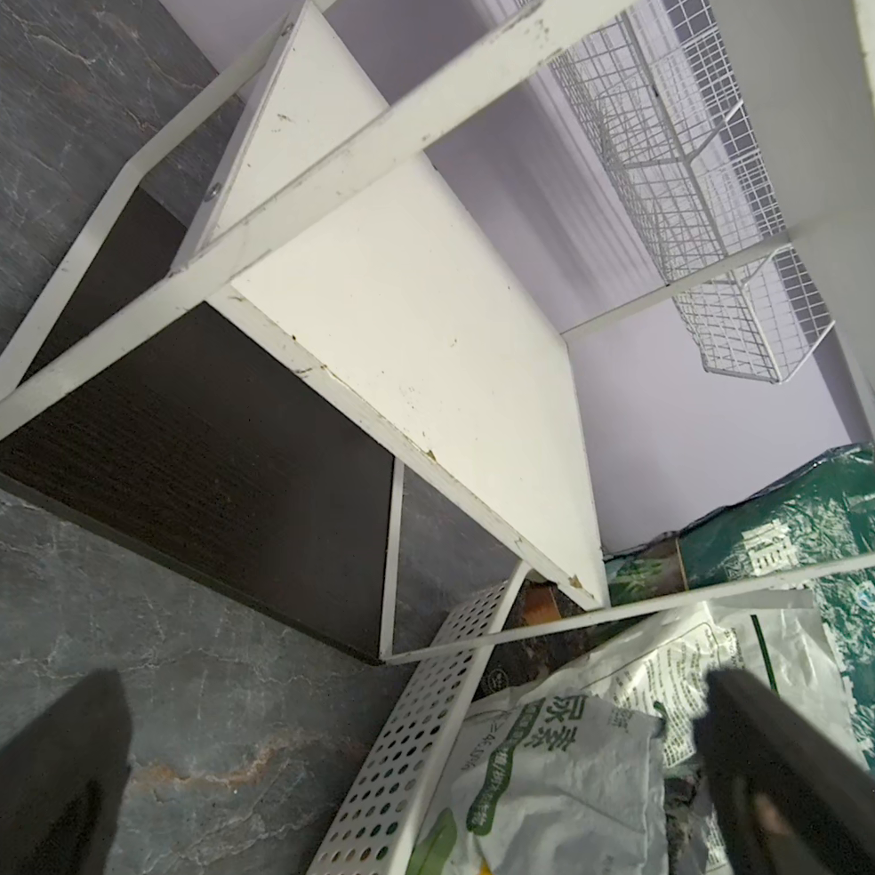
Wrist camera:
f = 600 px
Estimate how far the green bag at (x=819, y=515) sits to the left or right of the gripper tips. Roughly is fine. -> About 286 mm right, I think.
Estimate how far the white perforated basket at (x=357, y=867) sits to the left or right of the gripper tips. Roughly is fine. -> About 25 mm left, I think.
600 mm forward along the gripper axis — would that still leave it short of the green bag at (x=819, y=515)? Return a boolean. -> false
Would the white perforated basket at (x=357, y=867) remain out ahead of the end effector after it moves 40 mm forward? Return a boolean. -> true
